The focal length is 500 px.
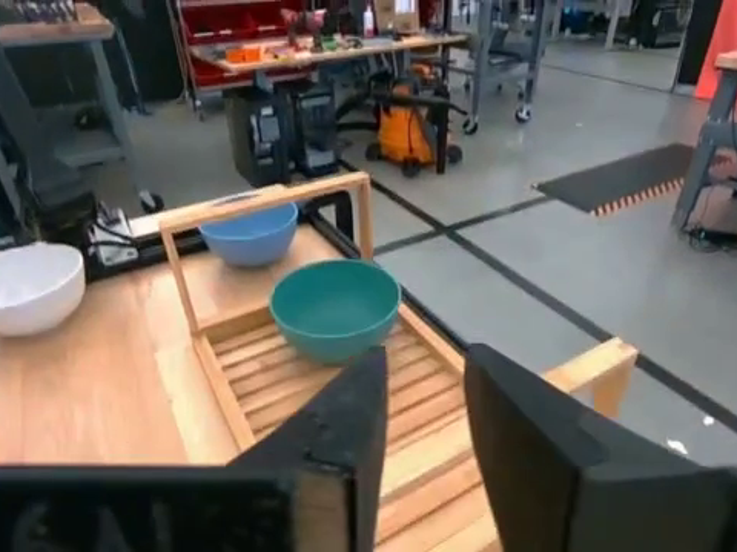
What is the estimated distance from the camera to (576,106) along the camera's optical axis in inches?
168.60

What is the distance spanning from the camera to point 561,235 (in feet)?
8.114

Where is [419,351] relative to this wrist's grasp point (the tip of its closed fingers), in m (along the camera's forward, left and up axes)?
(0.467, -0.048, -0.069)

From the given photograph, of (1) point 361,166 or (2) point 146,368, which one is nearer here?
(2) point 146,368

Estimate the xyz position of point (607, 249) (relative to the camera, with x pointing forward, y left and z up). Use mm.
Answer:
(2344, -1143, 129)

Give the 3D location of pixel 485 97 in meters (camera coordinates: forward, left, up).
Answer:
(4.629, -1.103, 1.679)

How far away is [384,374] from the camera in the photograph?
0.089 meters

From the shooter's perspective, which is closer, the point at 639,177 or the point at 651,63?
the point at 639,177

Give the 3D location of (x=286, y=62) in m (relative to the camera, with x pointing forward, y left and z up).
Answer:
(2.913, 0.482, 1.259)

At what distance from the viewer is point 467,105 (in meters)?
4.056

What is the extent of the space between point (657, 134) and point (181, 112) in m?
4.068

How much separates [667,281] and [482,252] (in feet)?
2.622

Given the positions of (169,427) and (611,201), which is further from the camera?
(611,201)

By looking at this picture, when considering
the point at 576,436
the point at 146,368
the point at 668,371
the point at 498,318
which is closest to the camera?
the point at 576,436

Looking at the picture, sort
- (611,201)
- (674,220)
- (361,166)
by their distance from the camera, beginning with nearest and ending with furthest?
(674,220), (611,201), (361,166)

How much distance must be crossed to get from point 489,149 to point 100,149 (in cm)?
252.9

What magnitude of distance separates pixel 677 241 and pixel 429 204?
1.268 meters

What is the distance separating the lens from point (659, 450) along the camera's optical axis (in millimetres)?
61

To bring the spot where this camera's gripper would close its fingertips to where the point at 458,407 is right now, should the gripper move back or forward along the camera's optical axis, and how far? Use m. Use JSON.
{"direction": "forward", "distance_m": 0.396}

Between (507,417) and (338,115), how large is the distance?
11.797 ft

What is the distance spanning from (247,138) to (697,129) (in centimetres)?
333.1

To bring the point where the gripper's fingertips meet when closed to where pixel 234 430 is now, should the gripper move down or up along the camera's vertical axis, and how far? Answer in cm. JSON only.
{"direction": "down", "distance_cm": 13.0}

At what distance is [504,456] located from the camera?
0.080 metres

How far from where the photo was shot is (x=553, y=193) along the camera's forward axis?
112.75 inches

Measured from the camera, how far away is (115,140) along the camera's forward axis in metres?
3.051

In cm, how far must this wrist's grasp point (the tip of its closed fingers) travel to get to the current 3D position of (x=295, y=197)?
48.7

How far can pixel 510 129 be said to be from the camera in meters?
3.861
